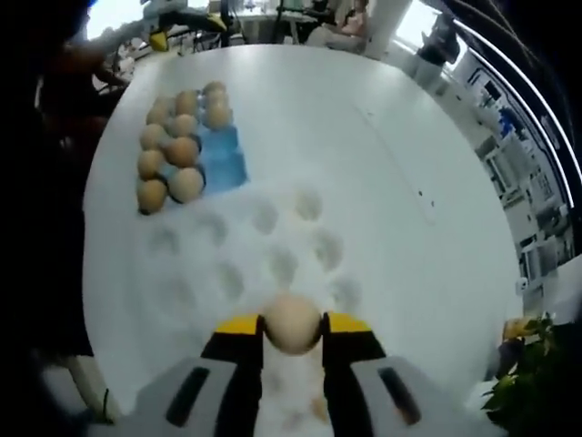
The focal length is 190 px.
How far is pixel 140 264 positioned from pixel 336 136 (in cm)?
32.4

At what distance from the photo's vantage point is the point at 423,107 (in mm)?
459

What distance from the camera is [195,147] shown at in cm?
19.2

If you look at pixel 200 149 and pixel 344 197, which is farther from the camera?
pixel 344 197

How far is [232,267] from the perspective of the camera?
0.539 feet

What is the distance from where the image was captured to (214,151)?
8.02 inches

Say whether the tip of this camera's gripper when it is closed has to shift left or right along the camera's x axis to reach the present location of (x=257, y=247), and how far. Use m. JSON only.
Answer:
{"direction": "left", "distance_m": 0.044}

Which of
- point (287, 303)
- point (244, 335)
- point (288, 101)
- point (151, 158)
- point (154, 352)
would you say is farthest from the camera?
point (288, 101)

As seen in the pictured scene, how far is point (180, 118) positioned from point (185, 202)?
121 millimetres

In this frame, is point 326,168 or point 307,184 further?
point 326,168

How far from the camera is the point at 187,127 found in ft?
0.628

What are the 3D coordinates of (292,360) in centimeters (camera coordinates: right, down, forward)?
(-0.1, 12.6, 14.7)

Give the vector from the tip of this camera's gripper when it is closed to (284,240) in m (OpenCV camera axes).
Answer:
(-0.020, -0.040, 0.054)

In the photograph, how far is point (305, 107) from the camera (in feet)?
0.989

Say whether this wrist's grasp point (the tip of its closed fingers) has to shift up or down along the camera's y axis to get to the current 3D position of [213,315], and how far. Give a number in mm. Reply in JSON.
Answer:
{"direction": "down", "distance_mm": 25}

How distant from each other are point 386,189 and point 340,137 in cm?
11.2

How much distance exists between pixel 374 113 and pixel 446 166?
22.5cm

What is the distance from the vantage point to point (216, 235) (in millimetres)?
171

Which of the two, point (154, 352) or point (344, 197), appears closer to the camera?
point (154, 352)

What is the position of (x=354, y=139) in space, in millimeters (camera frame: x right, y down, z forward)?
(103, -144, 290)

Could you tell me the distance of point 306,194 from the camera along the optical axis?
0.672 feet

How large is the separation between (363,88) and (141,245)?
569 mm

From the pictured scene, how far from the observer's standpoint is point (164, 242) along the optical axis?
159 mm

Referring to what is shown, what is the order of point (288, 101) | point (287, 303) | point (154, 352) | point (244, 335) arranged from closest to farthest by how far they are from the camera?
point (244, 335) < point (287, 303) < point (154, 352) < point (288, 101)

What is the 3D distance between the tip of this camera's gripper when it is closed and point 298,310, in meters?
0.030

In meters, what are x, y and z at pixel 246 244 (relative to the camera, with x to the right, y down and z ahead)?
(-0.043, 0.018, 0.173)

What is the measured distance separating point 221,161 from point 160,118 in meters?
0.134
